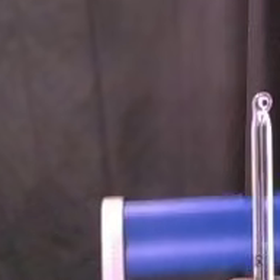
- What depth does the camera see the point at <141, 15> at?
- About 4.2 ft.
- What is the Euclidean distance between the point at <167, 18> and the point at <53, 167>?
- About 1.5 ft.
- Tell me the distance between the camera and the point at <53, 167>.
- About 4.6 ft.
